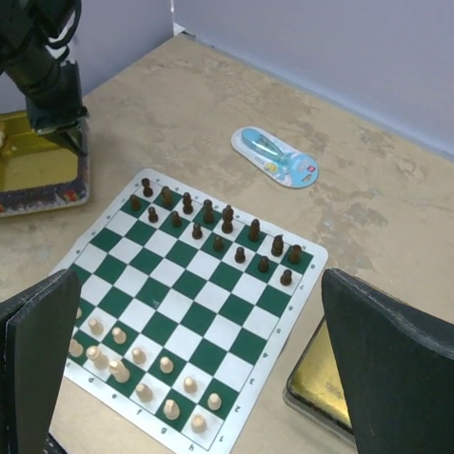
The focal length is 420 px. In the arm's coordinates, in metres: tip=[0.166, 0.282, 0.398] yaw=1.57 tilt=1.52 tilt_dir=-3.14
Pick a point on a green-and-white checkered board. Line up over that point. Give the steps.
Green-and-white checkered board: pixel (206, 311)
Where the gripper would land: (218, 450)
Error right in the image ≈ -0.013 m
Error up in the image ≈ 0.167 m
Image right, in the arm's axes = (cos(yaw), sin(yaw)) = (cos(1.57), sin(1.57)) = (0.001, 1.000)
Image up, in the arm's axes = (-sin(yaw), cos(yaw)) = (-1.000, 0.001)
Move = error right × image right + error up × image up = -0.013 × (0.001, 1.000) + 0.167 × (-1.000, 0.001) = (-0.167, -0.013) m
Goal = tip + move = (0.166, 0.282) + (-0.167, -0.013) = (-0.001, 0.269) m
Distance to move = √((-0.167)² + (-0.013)²) = 0.168 m
Already lined up (within 0.02 m)? 0.168 ≥ 0.02, so no
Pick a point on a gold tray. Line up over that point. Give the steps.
Gold tray: pixel (312, 392)
Where the gripper would land: (218, 450)
Error right in the image ≈ 0.107 m
Error up in the image ≈ 0.053 m
Image right, in the arm's axes = (cos(yaw), sin(yaw)) = (cos(1.57), sin(1.57)) = (0.001, 1.000)
Image up, in the arm's axes = (-sin(yaw), cos(yaw)) = (-1.000, 0.001)
Move = error right × image right + error up × image up = 0.107 × (0.001, 1.000) + 0.053 × (-1.000, 0.001) = (-0.053, 0.107) m
Goal = tip + move = (0.166, 0.282) + (-0.053, 0.107) = (0.113, 0.389) m
Distance to move = √((-0.053)² + 0.107²) = 0.119 m
Already lined up (within 0.02 m)? 0.119 ≥ 0.02, so no
